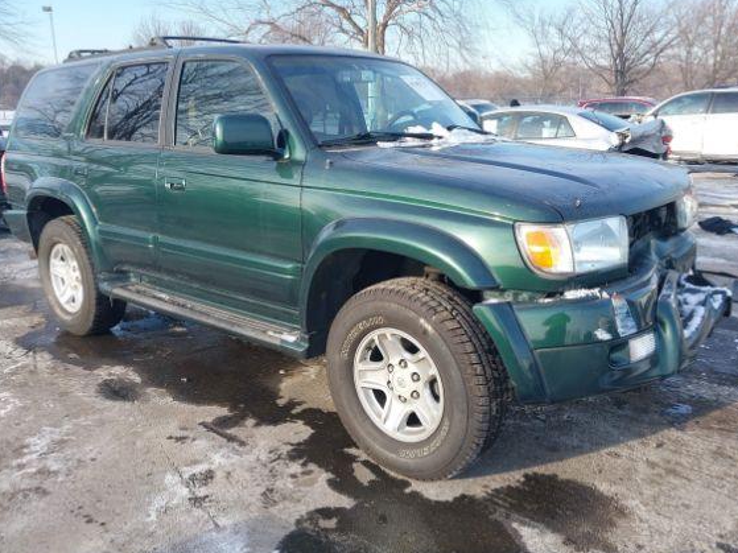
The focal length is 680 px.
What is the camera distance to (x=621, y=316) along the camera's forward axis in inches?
103

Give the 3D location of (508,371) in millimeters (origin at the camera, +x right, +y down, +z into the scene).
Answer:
(542, 368, 2614)

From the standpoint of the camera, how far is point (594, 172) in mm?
3065

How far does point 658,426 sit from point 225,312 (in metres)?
2.36

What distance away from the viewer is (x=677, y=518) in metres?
2.67

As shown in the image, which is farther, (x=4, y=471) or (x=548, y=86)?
(x=548, y=86)

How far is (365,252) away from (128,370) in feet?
6.72

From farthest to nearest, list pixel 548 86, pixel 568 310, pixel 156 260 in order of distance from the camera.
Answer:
pixel 548 86
pixel 156 260
pixel 568 310

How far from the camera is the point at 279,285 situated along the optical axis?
3379 millimetres

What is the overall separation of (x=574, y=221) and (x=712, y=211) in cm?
806

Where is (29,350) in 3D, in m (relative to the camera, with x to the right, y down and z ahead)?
(-2.36, 0.51, 4.73)

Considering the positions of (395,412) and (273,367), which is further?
(273,367)

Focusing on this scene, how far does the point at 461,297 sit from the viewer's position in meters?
2.81

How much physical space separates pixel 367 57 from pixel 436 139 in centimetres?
80

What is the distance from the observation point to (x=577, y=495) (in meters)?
2.85

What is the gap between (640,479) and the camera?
2952 mm

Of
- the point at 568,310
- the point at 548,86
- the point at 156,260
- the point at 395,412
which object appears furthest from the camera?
the point at 548,86

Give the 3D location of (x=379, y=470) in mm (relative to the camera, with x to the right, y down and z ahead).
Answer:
(48, 880, 3076)

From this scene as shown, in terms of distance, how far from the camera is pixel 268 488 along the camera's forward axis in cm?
294

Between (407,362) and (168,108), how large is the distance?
2125mm

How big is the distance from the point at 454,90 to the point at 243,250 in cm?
3585

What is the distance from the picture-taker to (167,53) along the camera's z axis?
13.2ft
